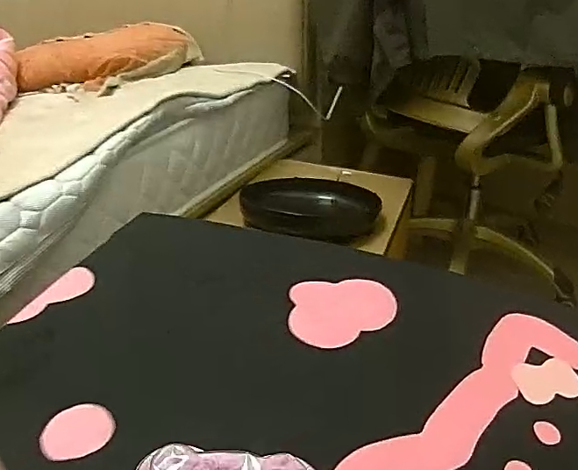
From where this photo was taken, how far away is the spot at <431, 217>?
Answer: about 148.5 cm
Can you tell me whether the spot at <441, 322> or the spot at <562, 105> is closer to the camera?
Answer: the spot at <441, 322>
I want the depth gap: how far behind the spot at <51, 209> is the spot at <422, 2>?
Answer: about 25.2 cm
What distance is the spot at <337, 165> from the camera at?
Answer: about 157.5 cm
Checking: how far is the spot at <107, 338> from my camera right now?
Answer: about 33.4 cm
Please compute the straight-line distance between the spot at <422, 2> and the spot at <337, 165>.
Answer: about 75.0 cm
